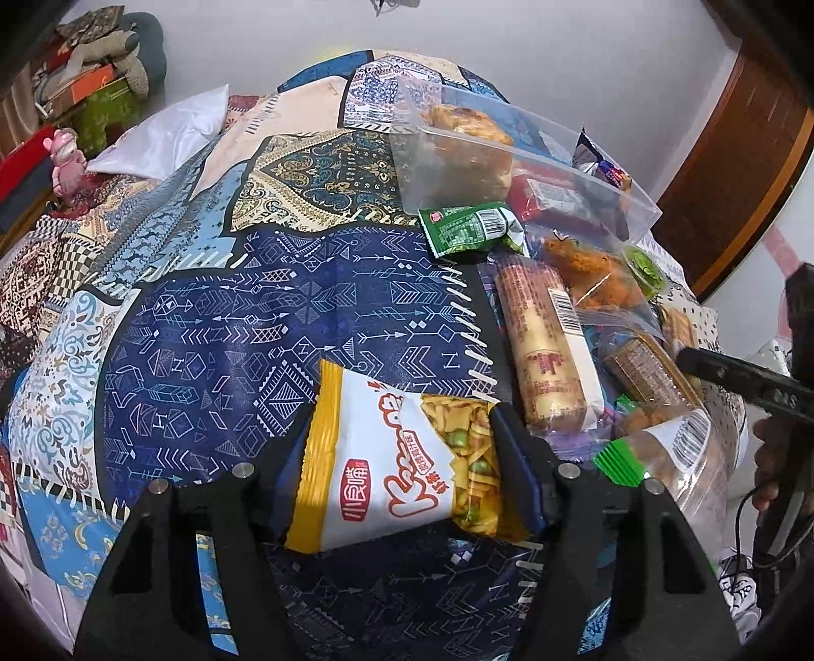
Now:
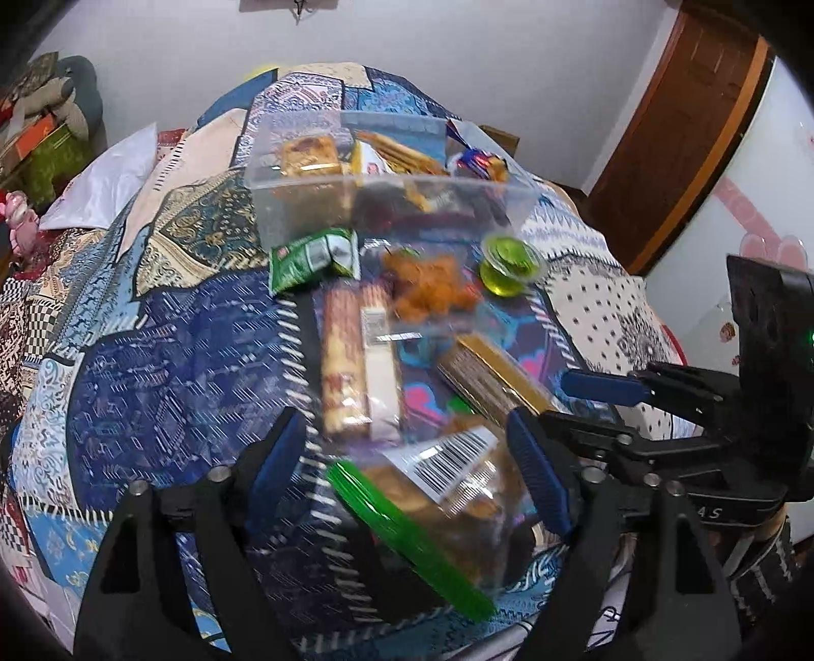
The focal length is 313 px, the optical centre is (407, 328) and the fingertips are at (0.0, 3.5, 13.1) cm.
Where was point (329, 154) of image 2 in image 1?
[491, 127]
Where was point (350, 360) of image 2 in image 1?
[554, 340]
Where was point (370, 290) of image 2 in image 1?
[549, 271]
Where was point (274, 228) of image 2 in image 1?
[429, 187]
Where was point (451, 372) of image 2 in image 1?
[626, 366]
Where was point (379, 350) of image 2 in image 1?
[575, 334]
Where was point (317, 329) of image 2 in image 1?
[490, 304]
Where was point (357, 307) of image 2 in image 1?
[543, 287]
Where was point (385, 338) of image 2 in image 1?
[577, 323]
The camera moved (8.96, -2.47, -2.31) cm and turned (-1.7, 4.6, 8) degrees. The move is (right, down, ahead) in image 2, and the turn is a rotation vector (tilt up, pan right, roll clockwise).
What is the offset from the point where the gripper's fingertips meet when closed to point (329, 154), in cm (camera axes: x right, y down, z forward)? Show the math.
In image 1: (491, 127)
Lens distortion: too large to triangulate
Depth by eye: about 21.7 cm
Right of the camera: about -6.3 cm
Down from the camera: about -13.9 cm
Offset = (right, down, depth) - fingertips = (-6.3, -13.9, 21.7) - (0.0, 3.5, 13.1) = (-6.3, -17.4, 8.6) cm
If I closed now, would that point be between the fingertips? no
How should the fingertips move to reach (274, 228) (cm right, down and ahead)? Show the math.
In image 1: (429, 187)
Lens distortion: too large to triangulate
Depth by eye: about 22.1 cm
Right of the camera: about -10.4 cm
Down from the camera: about -7.9 cm
Offset = (right, down, depth) - fingertips = (-10.4, -7.9, 22.1) - (0.0, 3.5, 13.1) = (-10.4, -11.4, 9.0) cm
If I closed now, would that point be between the fingertips? no
